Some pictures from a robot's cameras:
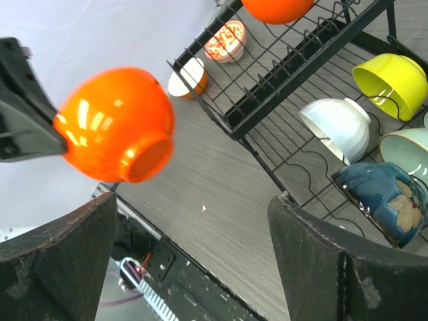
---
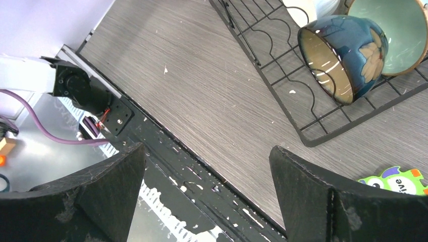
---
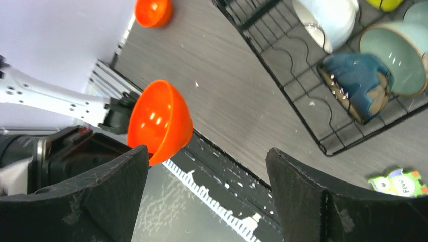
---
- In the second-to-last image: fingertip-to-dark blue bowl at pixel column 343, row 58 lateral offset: 149 mm to the right.
